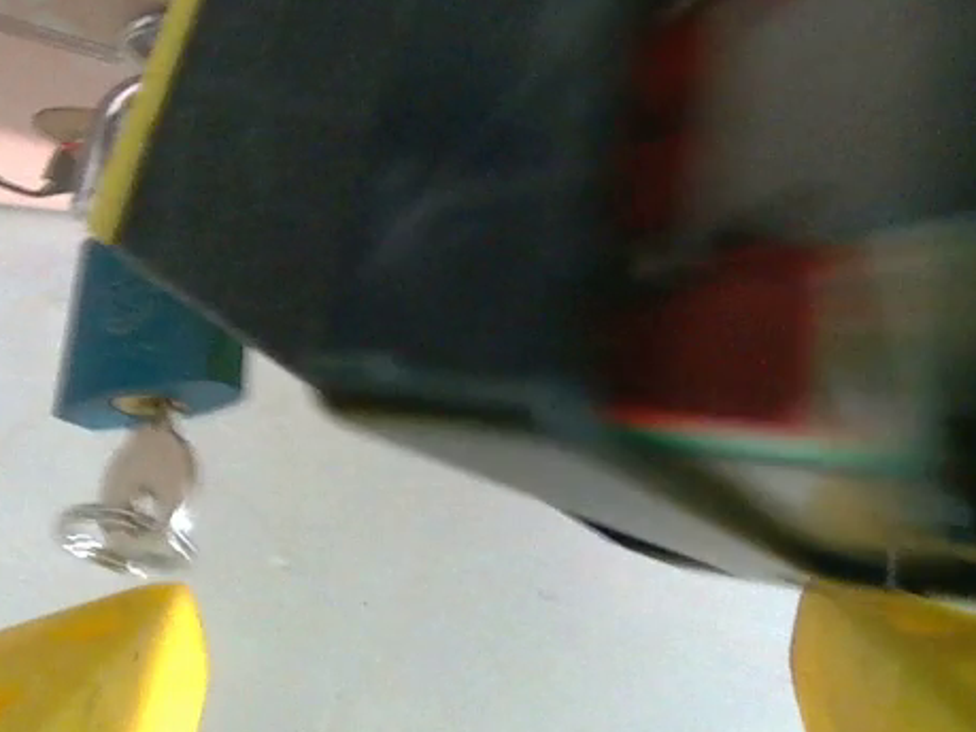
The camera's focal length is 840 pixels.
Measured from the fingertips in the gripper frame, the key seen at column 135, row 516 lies 4.0 cm to the left, 1.1 cm up and 0.4 cm forward.
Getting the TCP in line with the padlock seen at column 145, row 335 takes 3.9 cm to the left and 2.9 cm up.
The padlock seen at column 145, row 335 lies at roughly 9.3 cm from the camera.
